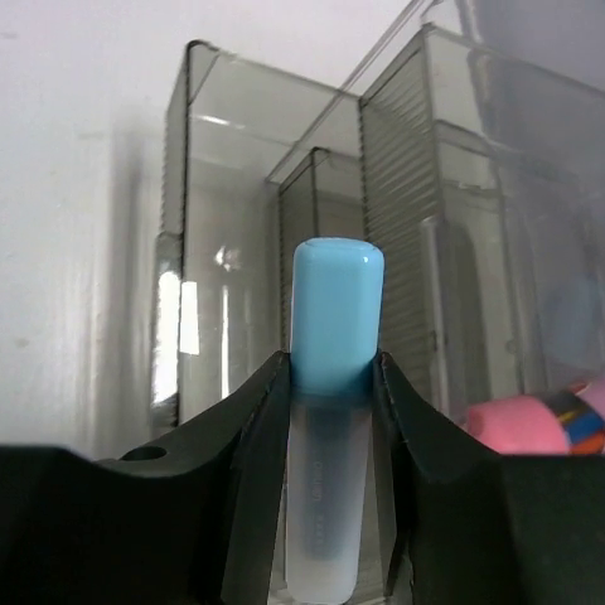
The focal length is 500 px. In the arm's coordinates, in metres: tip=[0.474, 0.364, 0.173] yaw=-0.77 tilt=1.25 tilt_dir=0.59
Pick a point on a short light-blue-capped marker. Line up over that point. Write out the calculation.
Short light-blue-capped marker: at (338, 284)
Spot straight below the gripper: (332, 364)
Error right in the image ≈ -0.012 m
Error up in the image ≈ 0.016 m
Image right, in the arm's axes = (cos(yaw), sin(yaw)) = (cos(-0.77), sin(-0.77)) = (0.718, -0.696)
Image up, in the arm's axes = (-sin(yaw), cos(yaw)) = (0.696, 0.718)
Move = error right * image right + error up * image up = -0.012 * (0.718, -0.696) + 0.016 * (0.696, 0.718) = (0.003, 0.020) m
Goal = tip + move = (0.474, 0.364) + (0.003, 0.020) = (0.477, 0.384) m
Distance to move = sqrt(0.003^2 + 0.020^2) = 0.02022 m
Lined up before the move (within 0.02 m)? 0.02022 >= 0.02, so no
